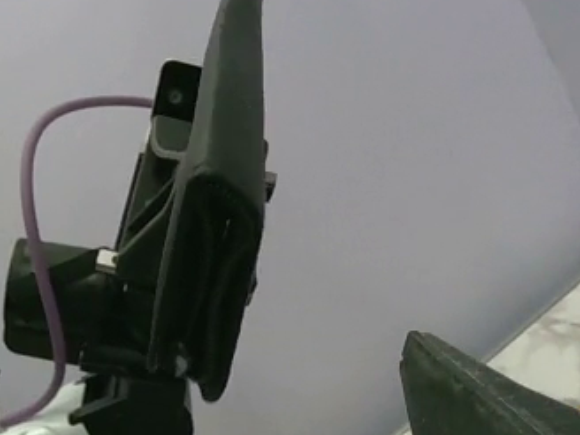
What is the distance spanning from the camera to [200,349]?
0.658 ft

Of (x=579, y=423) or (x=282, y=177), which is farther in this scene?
(x=282, y=177)

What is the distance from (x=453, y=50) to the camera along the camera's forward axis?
0.90 m

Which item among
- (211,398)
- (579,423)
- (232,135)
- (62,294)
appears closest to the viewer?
(579,423)

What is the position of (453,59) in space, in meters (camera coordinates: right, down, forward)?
(0.202, -0.197, 0.904)

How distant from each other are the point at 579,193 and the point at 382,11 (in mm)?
388

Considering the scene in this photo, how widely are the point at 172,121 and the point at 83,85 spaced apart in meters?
0.38

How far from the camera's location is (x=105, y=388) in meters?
0.43

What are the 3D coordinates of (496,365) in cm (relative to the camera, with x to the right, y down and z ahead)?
(25.4, 18.4, 87.9)

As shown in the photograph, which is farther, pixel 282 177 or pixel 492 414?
pixel 282 177

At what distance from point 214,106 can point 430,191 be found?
730 millimetres

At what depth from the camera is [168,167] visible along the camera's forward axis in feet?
1.19

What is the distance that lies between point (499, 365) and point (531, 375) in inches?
1.97

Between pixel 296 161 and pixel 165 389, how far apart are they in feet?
1.50

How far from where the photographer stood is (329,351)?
866 mm

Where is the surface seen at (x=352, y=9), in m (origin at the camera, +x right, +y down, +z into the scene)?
(0.071, -0.243, 0.842)

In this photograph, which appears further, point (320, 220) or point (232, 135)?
point (320, 220)

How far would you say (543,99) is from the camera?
3.170 ft

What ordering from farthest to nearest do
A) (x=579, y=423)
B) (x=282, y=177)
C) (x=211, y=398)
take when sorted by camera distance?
(x=282, y=177)
(x=211, y=398)
(x=579, y=423)

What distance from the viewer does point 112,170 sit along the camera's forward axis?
74.3cm

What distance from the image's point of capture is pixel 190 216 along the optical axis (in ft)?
0.59

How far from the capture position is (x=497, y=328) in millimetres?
965

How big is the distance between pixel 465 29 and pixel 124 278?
69.9 cm
